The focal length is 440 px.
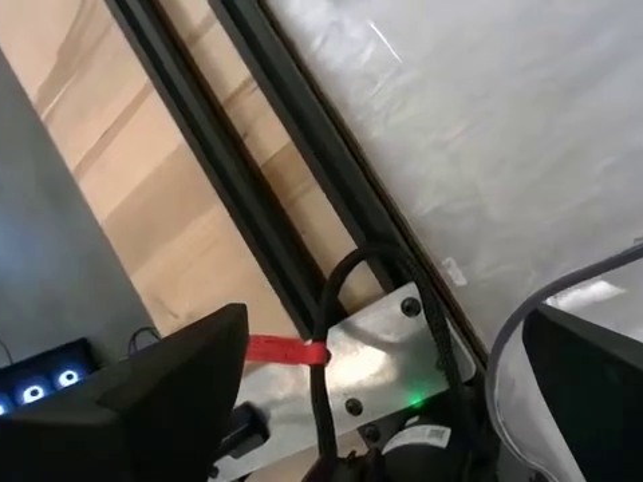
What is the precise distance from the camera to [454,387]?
178mm

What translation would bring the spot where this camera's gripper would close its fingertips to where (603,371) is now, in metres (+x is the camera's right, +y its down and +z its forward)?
(0.034, 0.003, -0.034)

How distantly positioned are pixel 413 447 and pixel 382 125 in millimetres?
147

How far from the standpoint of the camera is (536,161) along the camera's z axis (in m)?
0.183

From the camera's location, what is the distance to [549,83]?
6.94 inches

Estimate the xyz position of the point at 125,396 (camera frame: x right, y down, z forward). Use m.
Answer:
(-0.028, 0.022, 0.063)

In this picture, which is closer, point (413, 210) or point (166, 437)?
point (166, 437)

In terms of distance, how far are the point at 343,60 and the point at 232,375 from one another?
17.1 centimetres

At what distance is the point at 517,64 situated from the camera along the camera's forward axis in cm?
18.1

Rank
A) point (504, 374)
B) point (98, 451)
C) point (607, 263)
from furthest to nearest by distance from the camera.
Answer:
point (504, 374), point (607, 263), point (98, 451)

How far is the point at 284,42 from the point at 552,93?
13.4 cm

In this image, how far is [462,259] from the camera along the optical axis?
20.4 cm

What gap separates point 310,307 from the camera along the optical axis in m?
0.228

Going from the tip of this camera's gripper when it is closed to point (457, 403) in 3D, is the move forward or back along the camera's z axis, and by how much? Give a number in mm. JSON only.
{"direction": "forward", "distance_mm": 73}

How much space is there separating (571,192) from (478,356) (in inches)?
3.42

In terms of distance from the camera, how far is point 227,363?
0.094m

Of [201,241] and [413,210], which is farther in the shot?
[201,241]

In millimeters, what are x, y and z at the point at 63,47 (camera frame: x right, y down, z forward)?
(-164, -123, 285)

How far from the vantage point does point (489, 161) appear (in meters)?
0.192

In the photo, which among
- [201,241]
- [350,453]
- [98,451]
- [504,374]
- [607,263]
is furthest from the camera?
[201,241]

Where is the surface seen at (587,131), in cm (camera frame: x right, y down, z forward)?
(11.0, -4.5, 17.3)

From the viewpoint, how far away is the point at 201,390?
83mm

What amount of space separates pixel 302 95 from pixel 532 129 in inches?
4.48

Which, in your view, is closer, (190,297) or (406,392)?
(406,392)

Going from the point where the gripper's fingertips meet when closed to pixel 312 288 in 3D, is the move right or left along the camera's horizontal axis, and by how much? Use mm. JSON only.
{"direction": "left", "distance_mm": 21}

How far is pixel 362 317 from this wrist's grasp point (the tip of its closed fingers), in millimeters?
98
